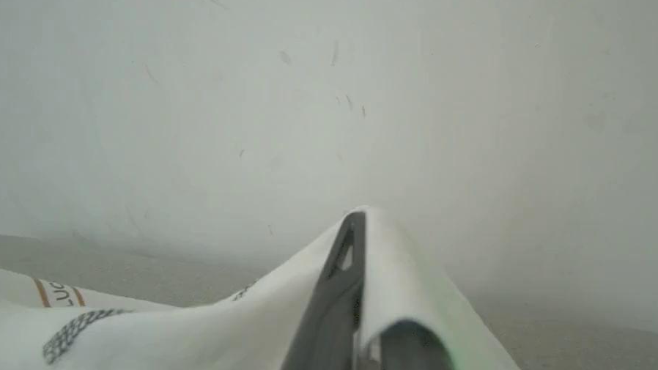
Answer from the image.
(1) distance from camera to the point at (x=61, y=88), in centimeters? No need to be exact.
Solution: Its depth is about 59 cm.
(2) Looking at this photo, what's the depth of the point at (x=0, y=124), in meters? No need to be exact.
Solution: I'd estimate 0.69 m.
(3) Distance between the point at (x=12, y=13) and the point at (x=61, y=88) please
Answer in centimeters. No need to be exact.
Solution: It comes to 12 cm.
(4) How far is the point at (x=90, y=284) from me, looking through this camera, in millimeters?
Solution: Close to 461 mm.
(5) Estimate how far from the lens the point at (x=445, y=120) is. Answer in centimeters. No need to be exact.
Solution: Somewhere near 41 cm.
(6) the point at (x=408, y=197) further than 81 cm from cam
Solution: no
